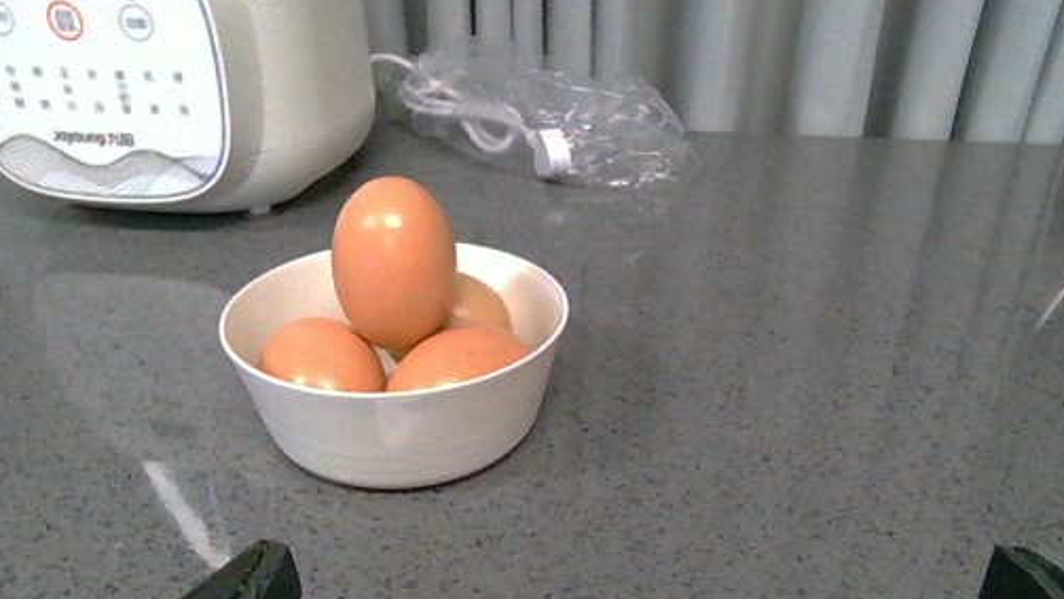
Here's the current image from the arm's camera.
**Question:** Can you confirm whether the egg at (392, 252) is narrower than 6 centimetres? Return JSON.
**Answer:** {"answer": true}

**Question:** Where is the egg vertically in the frame compared to the white bowl at (424, 437), up or down? Return JSON.
**Answer:** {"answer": "up"}

